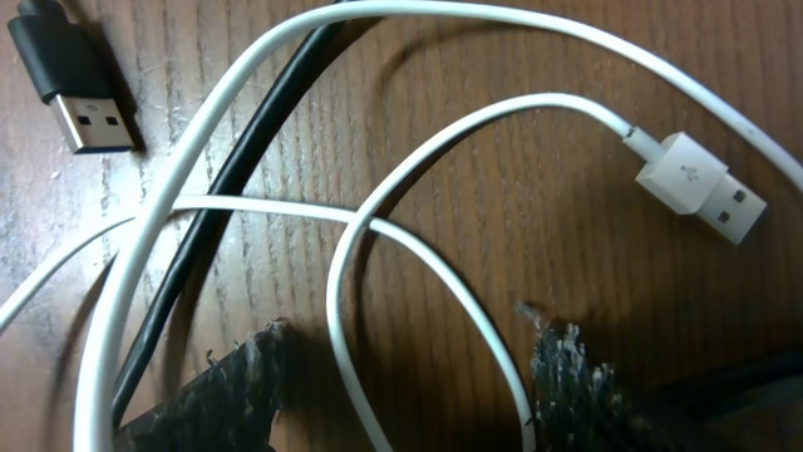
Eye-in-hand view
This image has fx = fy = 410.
**Compared with the jaws, is the black plastic USB plug near (x=75, y=93) on the left or the right?**
left

**teleop check: sideways distance from claw to the white plastic USB plug near (x=699, y=188) in centimeters? Just the number. Positive means right.**
6.8

**Need the vertical delta between the gripper's pointing axis and the white plastic USB plug near (x=699, y=188) in end-effector coordinates. Answer in centimeters. Just the number. Count down as positive.**
-4.1

